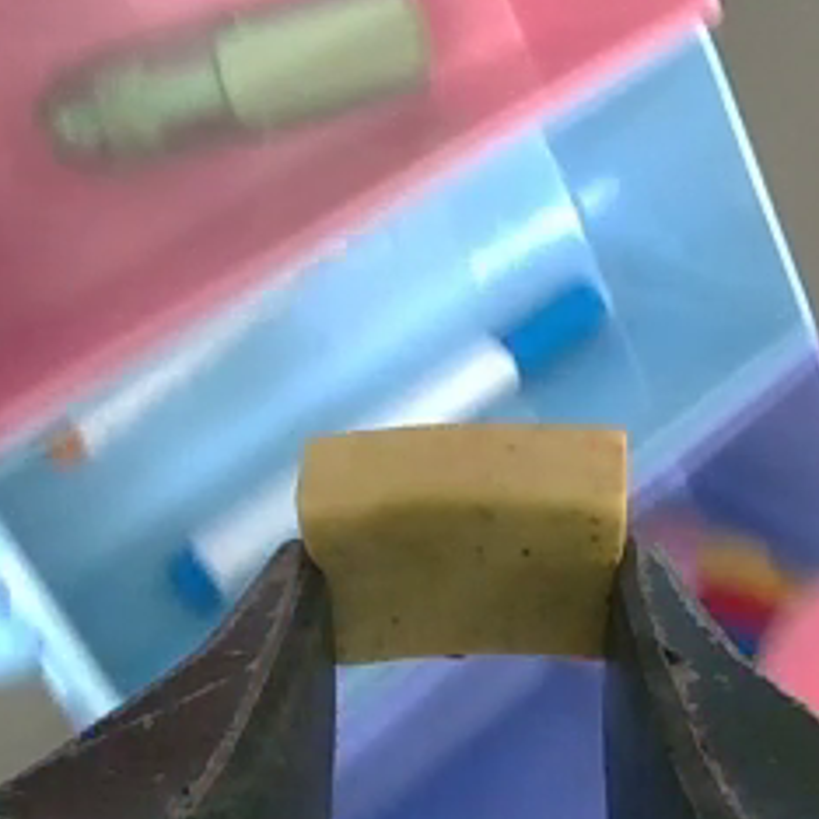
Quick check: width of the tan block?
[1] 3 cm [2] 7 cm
[1] 3 cm
